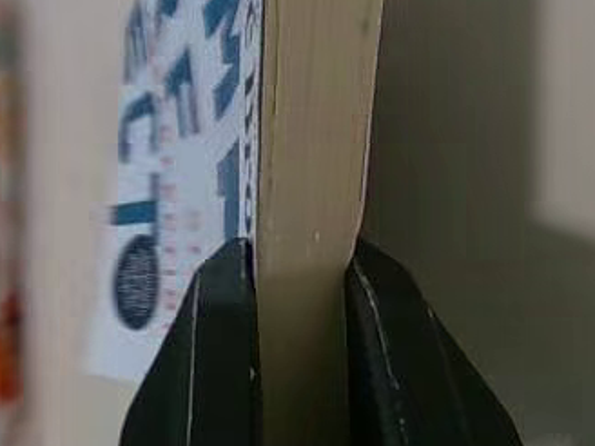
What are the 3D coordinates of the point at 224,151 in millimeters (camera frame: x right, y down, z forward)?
(-15, -15, 148)

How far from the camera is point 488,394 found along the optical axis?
3.04 inches

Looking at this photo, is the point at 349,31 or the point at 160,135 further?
the point at 160,135

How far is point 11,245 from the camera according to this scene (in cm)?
80.0

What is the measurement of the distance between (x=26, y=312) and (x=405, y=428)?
771 millimetres

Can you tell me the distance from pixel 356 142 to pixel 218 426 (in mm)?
37

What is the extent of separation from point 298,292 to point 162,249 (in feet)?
0.361

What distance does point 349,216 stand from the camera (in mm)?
89

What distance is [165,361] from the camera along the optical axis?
7.7 centimetres

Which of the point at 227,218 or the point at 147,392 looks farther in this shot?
the point at 227,218

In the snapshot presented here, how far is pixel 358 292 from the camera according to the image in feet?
0.281

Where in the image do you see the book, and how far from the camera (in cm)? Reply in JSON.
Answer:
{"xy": [323, 11], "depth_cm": 8.6}

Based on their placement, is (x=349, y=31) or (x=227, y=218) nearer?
(x=349, y=31)

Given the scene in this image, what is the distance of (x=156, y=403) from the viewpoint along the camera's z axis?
2.90 inches

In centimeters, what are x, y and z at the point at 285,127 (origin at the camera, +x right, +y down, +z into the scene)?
(-0.1, -1.1, 8.6)

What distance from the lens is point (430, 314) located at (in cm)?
8.4

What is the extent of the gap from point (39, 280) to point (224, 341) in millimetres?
705

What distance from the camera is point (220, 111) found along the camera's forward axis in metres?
0.151
